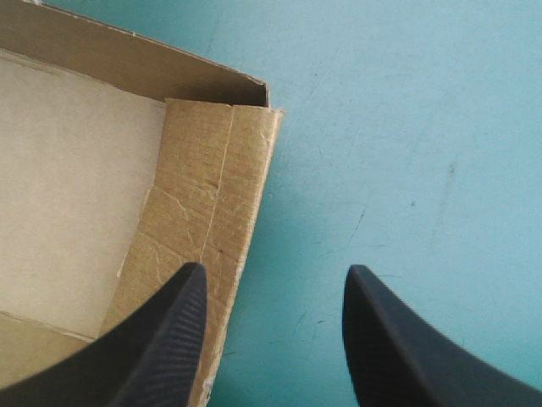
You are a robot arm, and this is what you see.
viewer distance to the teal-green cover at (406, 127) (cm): 30.2
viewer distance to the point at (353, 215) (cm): 30.1
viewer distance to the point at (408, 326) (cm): 8.7
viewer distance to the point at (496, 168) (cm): 30.4
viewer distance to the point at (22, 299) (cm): 28.8
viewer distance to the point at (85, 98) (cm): 28.7
